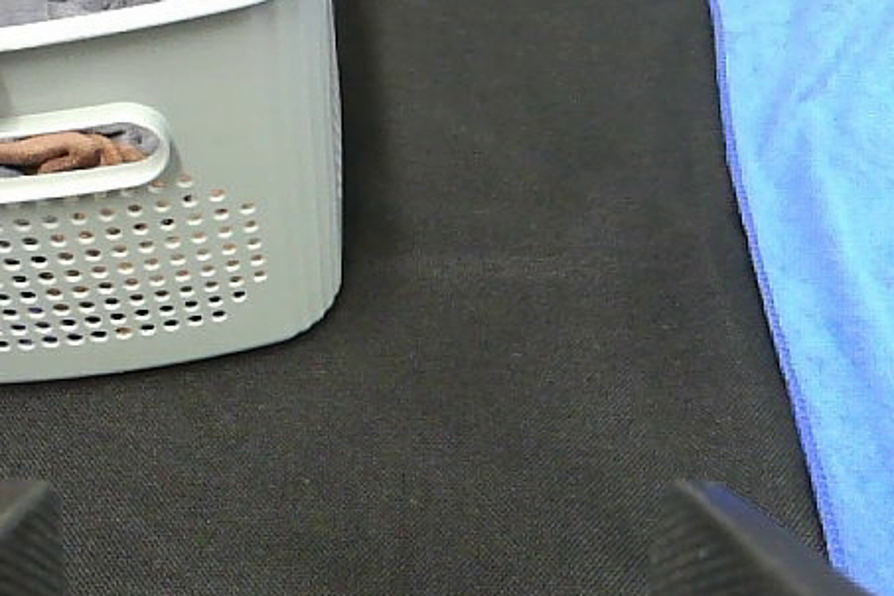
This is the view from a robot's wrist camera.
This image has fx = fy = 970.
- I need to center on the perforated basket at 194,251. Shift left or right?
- Pretty sure it's left.
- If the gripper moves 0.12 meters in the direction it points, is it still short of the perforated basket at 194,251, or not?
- Yes.
